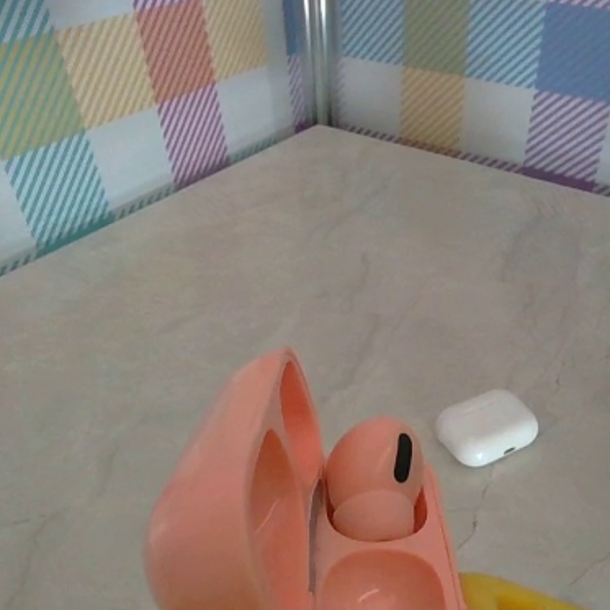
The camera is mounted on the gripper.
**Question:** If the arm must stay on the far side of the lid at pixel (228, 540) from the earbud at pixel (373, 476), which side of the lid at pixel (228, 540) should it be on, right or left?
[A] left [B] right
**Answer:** A

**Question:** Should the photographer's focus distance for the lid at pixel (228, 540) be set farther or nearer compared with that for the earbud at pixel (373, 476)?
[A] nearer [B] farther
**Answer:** A

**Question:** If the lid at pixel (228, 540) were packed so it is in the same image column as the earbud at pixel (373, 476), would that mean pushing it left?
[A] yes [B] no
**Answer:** B

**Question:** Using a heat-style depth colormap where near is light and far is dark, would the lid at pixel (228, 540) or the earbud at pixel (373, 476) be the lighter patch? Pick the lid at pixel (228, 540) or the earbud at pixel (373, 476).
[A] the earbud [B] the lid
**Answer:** B

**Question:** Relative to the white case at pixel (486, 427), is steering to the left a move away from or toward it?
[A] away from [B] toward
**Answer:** A

